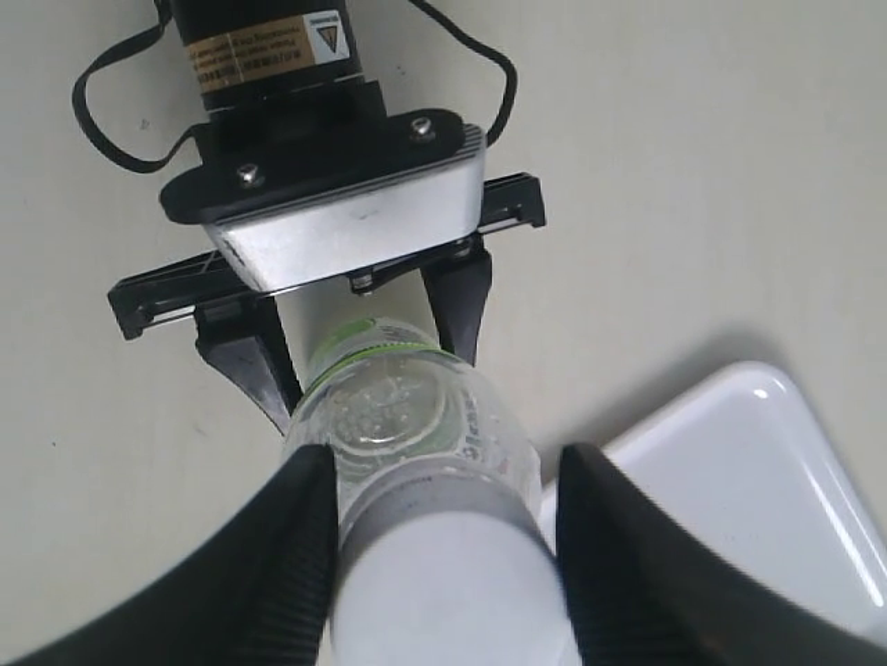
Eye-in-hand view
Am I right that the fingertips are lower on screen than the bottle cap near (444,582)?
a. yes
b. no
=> b
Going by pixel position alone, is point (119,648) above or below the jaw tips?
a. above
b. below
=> b
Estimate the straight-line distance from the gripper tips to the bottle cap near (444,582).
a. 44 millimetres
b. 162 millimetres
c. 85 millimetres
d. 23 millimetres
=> d
